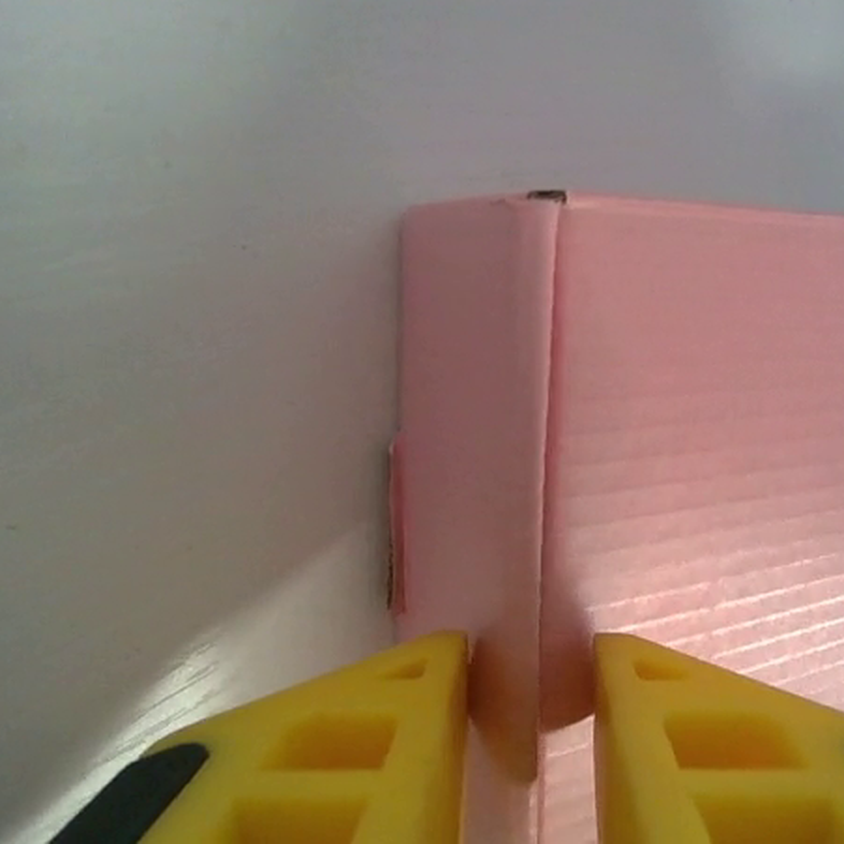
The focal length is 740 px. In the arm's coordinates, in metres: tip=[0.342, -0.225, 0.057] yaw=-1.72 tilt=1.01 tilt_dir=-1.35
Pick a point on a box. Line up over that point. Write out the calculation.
Box: pixel (816, 491)
Going straight down, the gripper lands at: (543, 667)
Offset right in the picture ~ 0.048 m
Offset up in the picture ~ 0.014 m
Picture right, in the arm's axes = (cos(yaw), sin(yaw)) = (cos(-1.72), sin(-1.72)) = (-0.149, -0.989)
Picture up, in the arm's axes = (-sin(yaw), cos(yaw)) = (0.989, -0.149)
Move = offset right * picture right + offset up * picture up = 0.048 * (-0.149, -0.989) + 0.014 * (0.989, -0.149) = (0.007, -0.050) m
New position = tip + move = (0.342, -0.225) + (0.007, -0.050) = (0.349, -0.275) m
Length of the move = sqrt(0.007**2 + (-0.050)**2) = 0.050 m
Already lined up (within 0.02 m)? 0.050 >= 0.02, so no
